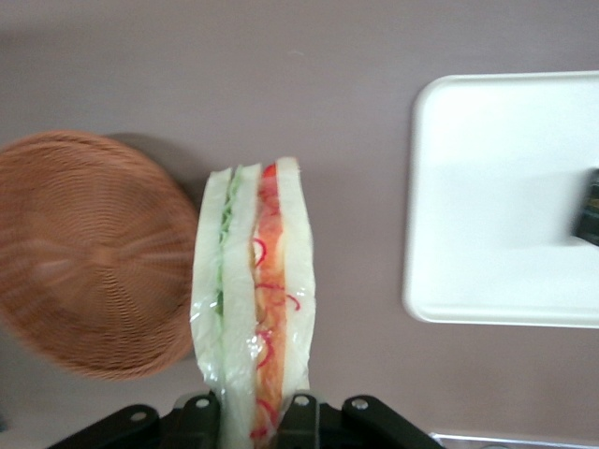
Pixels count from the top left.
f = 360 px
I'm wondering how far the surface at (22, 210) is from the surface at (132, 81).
The 3D distance between the surface at (132, 81) and the surface at (22, 210) comes to 203 mm.

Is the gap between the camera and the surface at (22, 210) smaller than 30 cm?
nope

